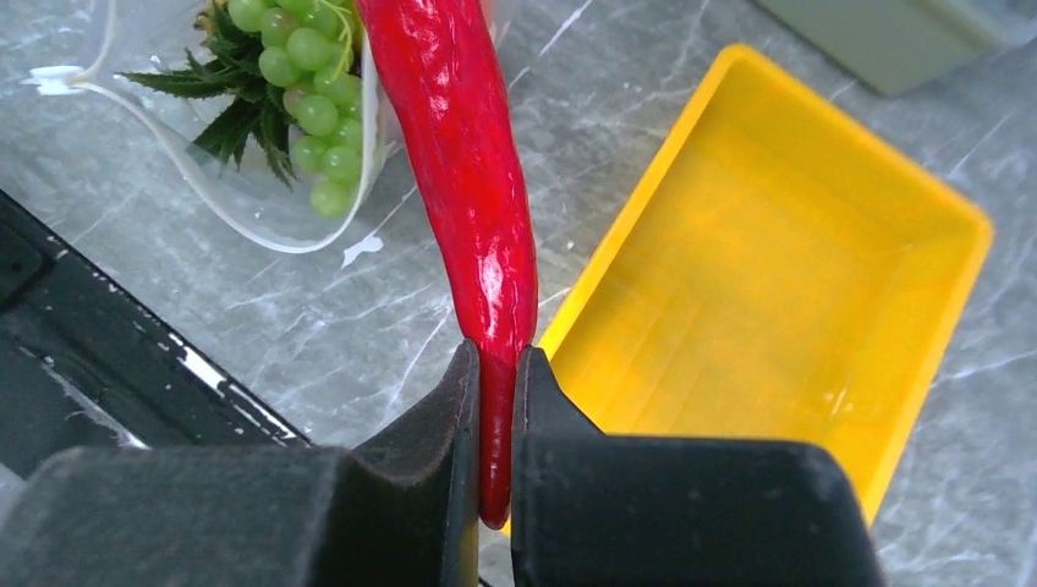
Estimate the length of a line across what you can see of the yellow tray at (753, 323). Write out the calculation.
Physical size ≈ 24.4 cm
Edges: (625, 206), (925, 394)
Size in pixels = sqrt((925 - 625)^2 + (394 - 206)^2) = 354 px
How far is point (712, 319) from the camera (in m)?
0.41
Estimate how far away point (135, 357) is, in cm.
34.5
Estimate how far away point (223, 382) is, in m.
0.35
